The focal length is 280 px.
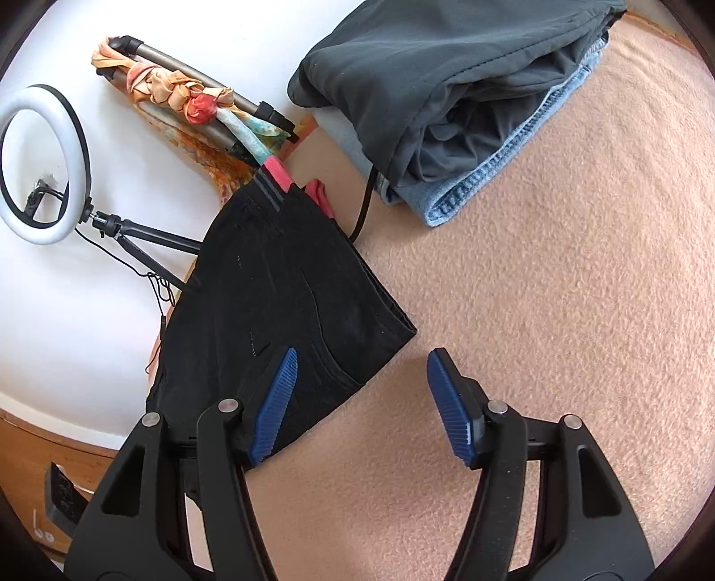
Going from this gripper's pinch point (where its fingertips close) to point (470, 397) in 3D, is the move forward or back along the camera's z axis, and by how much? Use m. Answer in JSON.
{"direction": "back", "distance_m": 0.051}

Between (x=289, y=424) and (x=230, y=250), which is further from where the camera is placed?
(x=230, y=250)

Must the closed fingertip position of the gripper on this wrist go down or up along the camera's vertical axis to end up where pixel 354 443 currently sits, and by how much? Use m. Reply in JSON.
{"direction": "down", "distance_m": 0.051}

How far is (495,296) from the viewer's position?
11.6cm

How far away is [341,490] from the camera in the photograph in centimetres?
12.6

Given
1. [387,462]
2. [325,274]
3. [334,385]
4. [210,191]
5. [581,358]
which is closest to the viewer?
[581,358]

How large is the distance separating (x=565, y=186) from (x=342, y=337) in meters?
0.14

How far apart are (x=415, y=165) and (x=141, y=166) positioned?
0.42 metres

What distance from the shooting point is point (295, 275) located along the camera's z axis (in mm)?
193

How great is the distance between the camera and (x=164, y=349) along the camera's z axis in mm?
347

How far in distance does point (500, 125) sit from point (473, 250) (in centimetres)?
6.7

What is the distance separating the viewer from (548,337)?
94 mm

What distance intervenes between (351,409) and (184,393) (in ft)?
0.89

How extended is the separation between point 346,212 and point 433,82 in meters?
0.14

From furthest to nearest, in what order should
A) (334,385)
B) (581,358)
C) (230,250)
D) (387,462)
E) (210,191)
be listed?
(210,191) > (230,250) > (334,385) > (387,462) > (581,358)

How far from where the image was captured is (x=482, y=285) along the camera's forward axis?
0.12 m

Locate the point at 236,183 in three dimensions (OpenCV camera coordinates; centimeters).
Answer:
(-17.7, -14.5, 35.7)

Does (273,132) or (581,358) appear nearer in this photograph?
(581,358)

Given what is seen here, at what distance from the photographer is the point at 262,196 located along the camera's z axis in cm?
21.9

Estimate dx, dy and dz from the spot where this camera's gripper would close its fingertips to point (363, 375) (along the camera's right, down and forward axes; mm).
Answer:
(2, 11, 9)

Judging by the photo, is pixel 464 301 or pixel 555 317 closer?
pixel 555 317

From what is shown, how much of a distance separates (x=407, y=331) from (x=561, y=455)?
3.57 inches

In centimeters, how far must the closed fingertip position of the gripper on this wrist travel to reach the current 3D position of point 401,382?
2.4

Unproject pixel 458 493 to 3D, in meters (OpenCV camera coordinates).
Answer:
(0.045, 0.094, 0.092)

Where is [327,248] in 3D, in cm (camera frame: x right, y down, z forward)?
(-1.9, -2.2, 17.4)

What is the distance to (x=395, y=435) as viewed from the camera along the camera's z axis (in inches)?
4.78

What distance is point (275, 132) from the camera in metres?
0.28
